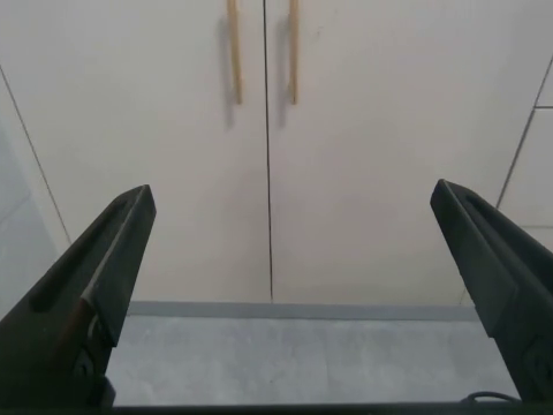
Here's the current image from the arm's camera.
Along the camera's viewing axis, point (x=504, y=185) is 25 in out.
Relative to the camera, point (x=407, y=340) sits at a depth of 34 in.
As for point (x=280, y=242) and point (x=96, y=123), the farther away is point (x=280, y=242).
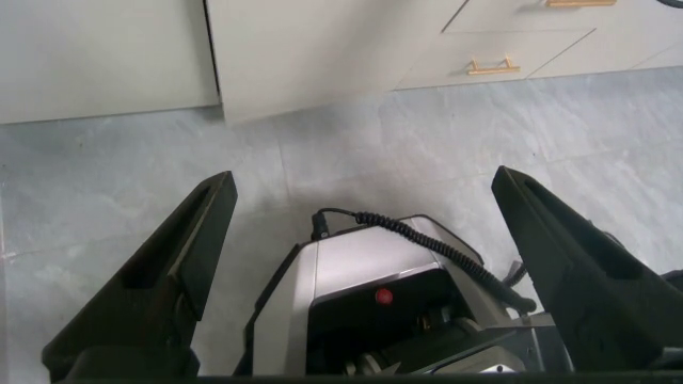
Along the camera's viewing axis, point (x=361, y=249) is 23 in out.
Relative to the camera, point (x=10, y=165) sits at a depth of 26 in.
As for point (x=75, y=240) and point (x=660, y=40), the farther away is point (x=660, y=40).
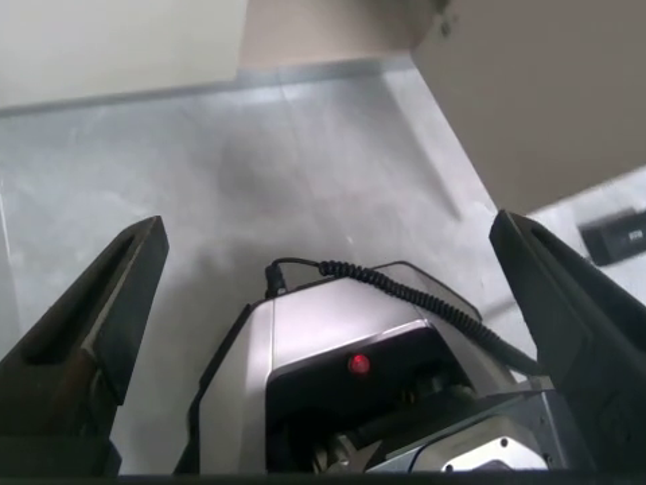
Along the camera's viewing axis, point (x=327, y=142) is 37 in out.
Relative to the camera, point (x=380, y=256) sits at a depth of 36 in.
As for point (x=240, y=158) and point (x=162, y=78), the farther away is point (x=240, y=158).
